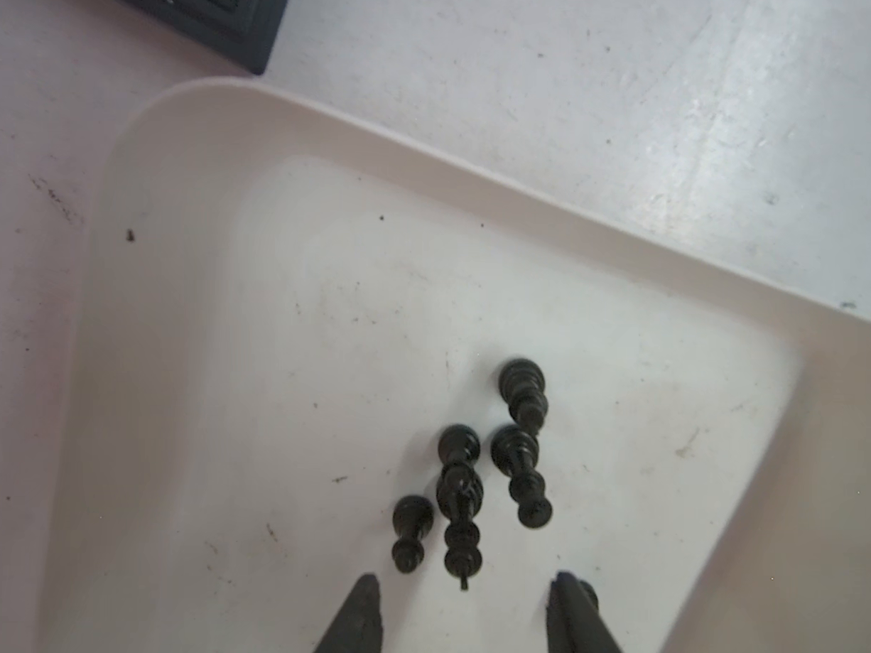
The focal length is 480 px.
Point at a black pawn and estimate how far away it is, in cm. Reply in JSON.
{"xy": [411, 518], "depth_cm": 13.6}
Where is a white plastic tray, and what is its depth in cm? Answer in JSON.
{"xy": [766, 465], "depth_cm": 14.1}
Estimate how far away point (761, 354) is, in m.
0.134
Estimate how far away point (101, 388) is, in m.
0.099
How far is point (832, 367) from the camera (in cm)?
12.9
